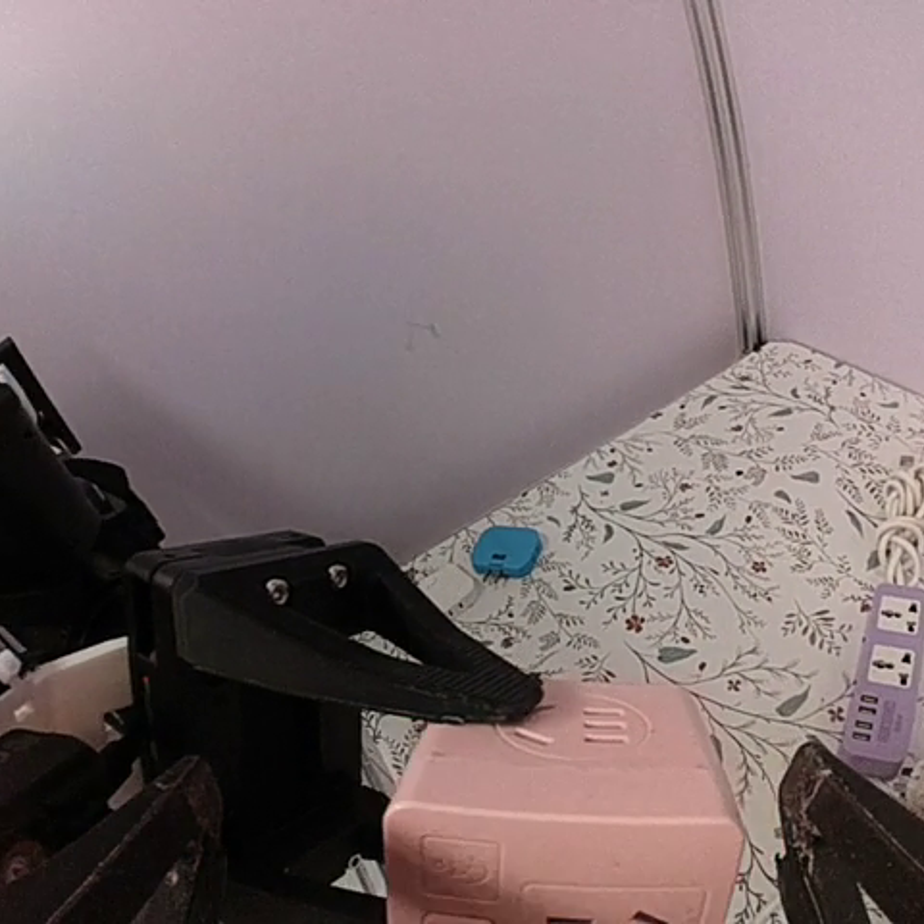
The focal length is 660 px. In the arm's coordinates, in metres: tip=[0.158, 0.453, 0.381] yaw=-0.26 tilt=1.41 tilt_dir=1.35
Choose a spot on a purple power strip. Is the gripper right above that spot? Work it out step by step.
Purple power strip: at (880, 722)
Spot straight below the gripper: (500, 798)
Offset right in the image ≈ 0.181 m
Offset up in the image ≈ 0.158 m
Image right, in the arm's axes = (cos(yaw), sin(yaw)) = (cos(-0.26), sin(-0.26)) = (0.966, -0.257)
Image up, in the arm's axes = (-sin(yaw), cos(yaw)) = (0.257, 0.966)
Move = offset right × image right + offset up × image up = 0.181 × (0.966, -0.257) + 0.158 × (0.257, 0.966) = (0.215, 0.106) m
Target = tip + move = (0.158, 0.453) + (0.215, 0.106) = (0.373, 0.559) m
Distance to move = √(0.215² + 0.106²) = 0.240 m
Lined up (within 0.02 m)? 0.240 ≥ 0.02, so no
